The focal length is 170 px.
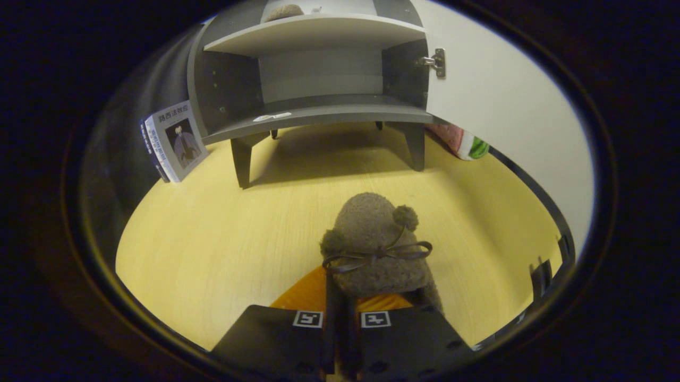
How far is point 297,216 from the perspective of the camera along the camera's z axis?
22.7cm

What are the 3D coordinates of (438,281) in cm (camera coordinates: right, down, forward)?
(10.0, 10.3, 14.7)

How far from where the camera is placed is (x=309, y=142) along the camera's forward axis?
407mm

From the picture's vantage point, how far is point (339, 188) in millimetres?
269

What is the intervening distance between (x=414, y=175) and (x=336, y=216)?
0.544 ft

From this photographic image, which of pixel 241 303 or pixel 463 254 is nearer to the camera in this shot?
pixel 241 303

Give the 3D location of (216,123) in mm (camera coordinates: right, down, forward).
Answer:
(-199, -132, 190)

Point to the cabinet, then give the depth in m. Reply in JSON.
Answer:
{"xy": [313, 79], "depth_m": 0.349}

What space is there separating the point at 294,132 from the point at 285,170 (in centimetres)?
24.1

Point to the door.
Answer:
[504, 106]

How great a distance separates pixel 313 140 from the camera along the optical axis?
41.7 cm

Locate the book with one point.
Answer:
(172, 140)

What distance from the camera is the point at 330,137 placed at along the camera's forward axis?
1.404 feet

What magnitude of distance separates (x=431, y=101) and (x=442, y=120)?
0.128ft

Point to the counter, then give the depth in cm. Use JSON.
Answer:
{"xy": [212, 239], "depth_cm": 19.3}

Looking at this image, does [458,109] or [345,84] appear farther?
[345,84]

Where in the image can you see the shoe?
(374, 244)

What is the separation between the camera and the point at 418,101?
25.1cm

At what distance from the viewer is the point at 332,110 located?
0.215 meters

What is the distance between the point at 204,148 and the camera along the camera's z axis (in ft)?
1.328

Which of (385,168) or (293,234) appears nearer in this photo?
(293,234)

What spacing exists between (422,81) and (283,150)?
0.341m
